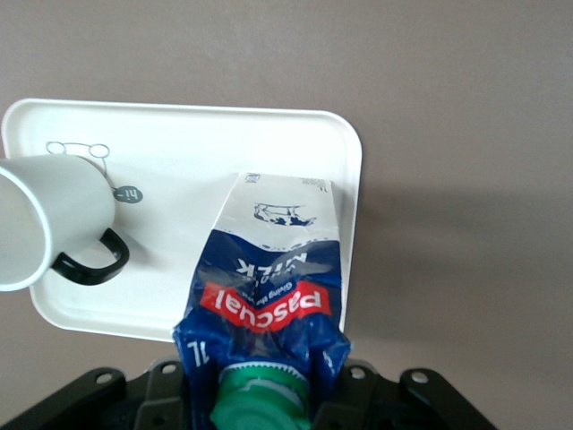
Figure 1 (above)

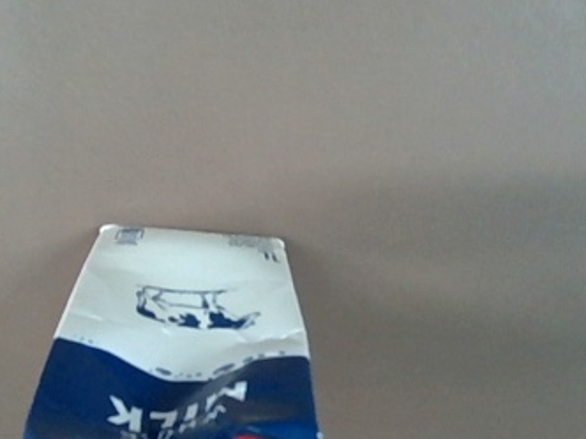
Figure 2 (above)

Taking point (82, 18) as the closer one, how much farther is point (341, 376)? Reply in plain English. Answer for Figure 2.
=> 4.1 centimeters farther.
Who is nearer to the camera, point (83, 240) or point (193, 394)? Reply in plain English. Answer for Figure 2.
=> Point (193, 394) is nearer.
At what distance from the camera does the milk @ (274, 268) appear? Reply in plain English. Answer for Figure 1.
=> It's about 14.5 centimeters away.
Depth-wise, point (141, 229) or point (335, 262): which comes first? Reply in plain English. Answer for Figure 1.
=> Looks like point (335, 262).
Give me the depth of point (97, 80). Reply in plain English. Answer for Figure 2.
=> Approximately 26.9 centimeters.
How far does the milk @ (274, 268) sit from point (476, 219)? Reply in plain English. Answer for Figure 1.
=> 21.4 centimeters
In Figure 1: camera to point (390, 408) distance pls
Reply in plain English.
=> 10.5 centimeters or so.
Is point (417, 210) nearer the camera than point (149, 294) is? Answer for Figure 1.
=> yes
